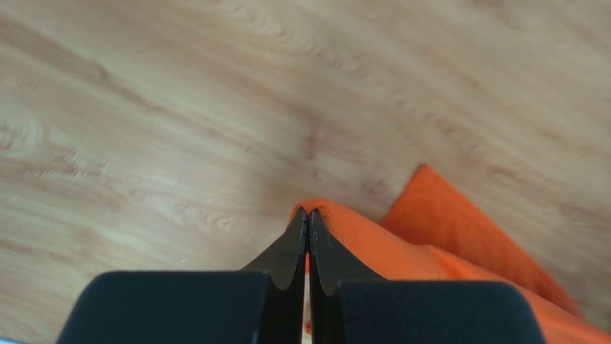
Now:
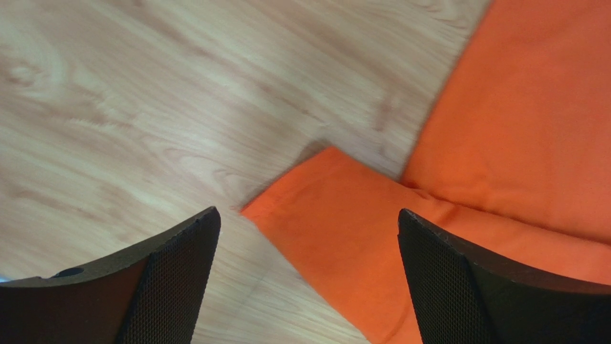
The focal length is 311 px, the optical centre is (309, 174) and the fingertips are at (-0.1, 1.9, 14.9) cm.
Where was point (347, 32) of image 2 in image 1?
[274, 85]
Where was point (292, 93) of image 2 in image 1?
[235, 135]
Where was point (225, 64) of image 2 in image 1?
[179, 117]
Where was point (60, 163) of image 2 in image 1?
[33, 212]
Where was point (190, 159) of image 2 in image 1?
[153, 197]
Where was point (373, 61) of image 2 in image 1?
[298, 105]
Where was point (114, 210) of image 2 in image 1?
[84, 250]
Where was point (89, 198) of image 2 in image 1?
[60, 241]
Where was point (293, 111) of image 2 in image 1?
[237, 149]
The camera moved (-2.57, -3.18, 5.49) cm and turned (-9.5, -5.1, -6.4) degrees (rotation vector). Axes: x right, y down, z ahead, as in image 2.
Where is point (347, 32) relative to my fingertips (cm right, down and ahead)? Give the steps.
Match in image 1: (274, 85)
Lens distortion: small
Corrected for the turn = (274, 85) rotated by (9.5, 5.1, 6.4) degrees = (314, 24)
Shift in x = 314 − 347 = -33 px
Pixels from centre = 314 − 309 = 5 px
Depth = (focal length × move right − pixels from centre × move ahead) / shift = (311 × (-2.57) − 5 × 5.49) / (-33) = (-799.27 − 27.45) / (-33) = -826.72 / (-33) = 25.1 cm
Right of the camera ≈ 3.1 cm
Down from the camera ≈ -11.6 cm
Offset = (right, down, depth) − fingertips = (3.1, -11.6, 25.1) − (-0.1, 1.9, 14.9) = (3.2, -13.5, 10.2) cm
Would closing now pinch that exact spot? no
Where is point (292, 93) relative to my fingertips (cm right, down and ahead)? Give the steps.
Match in image 1: (235, 135)
Lens distortion: small
Corrected for the turn = (235, 135) rotated by (9.5, 5.1, 6.4) degrees = (269, 75)
Shift in x = 269 − 292 = -23 px
Pixels from centre = 269 − 309 = -40 px
Depth = (focal length × move right − pixels from centre × move ahead) / shift = (311 × (-2.57) − (-40) × 5.49) / (-23) = (-799.27 − (-219.6)) / (-23) = -579.67 / (-23) = 25.2 cm
Right of the camera = (x − centre x) × depth / focal length = (292 − 309) × 25.2 / 311 = -1.4 cm
Down from the camera = (y − centre y) × depth / focal length = (93 − 174) × 25.2 / 311 = -6.6 cm
Offset = (right, down, depth) − fingertips = (-1.4, -6.6, 25.2) − (-0.1, 1.9, 14.9) = (-1.3, -8.5, 10.3) cm
Would closing now pinch that exact spot? no
